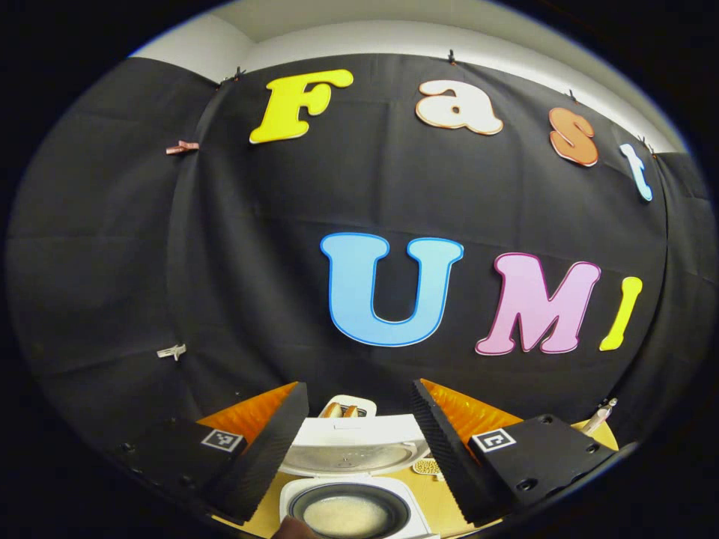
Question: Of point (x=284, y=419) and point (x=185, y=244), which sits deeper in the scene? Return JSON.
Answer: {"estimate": "point (x=185, y=244)"}

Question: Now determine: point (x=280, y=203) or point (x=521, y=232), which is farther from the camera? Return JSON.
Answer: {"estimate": "point (x=280, y=203)"}

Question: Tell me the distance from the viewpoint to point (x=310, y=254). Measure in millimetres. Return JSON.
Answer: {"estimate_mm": 570}

